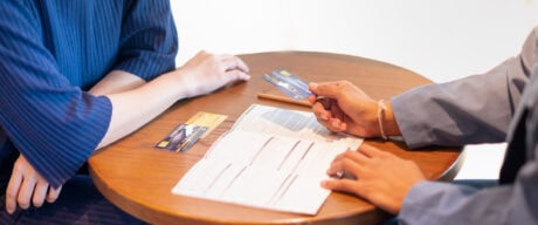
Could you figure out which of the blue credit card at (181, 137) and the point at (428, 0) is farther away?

The point at (428, 0).

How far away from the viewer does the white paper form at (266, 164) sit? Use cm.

127.0 cm.

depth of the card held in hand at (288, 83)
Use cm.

155.5 cm.

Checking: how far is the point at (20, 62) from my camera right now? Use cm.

126.8 cm.

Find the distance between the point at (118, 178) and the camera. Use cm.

124.9 cm.

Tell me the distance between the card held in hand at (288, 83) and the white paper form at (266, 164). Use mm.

313 mm.

